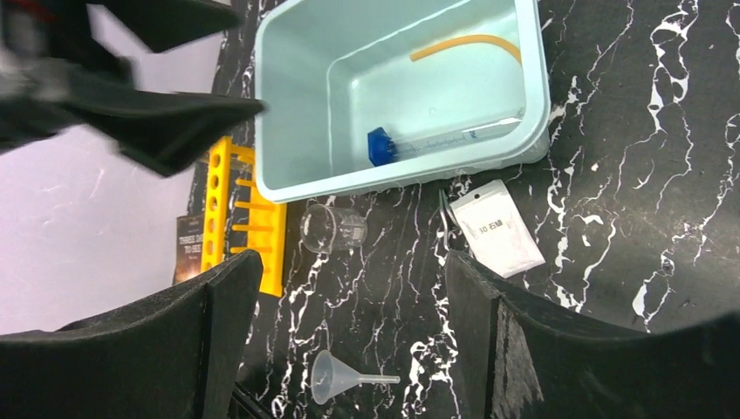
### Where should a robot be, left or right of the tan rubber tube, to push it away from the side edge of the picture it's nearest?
right

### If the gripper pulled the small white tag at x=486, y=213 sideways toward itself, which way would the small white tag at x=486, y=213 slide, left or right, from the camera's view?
left

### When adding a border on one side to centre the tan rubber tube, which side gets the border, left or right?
right

